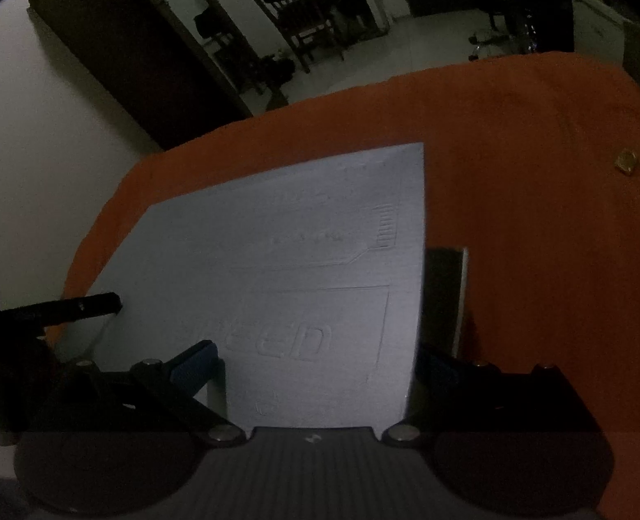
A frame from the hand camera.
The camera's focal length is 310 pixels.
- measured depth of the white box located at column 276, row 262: 6.2 inches
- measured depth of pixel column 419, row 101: 22.1 inches
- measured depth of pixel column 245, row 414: 4.3 inches
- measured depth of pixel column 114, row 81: 47.0 inches
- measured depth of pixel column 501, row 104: 18.0 inches
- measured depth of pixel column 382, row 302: 4.7 inches
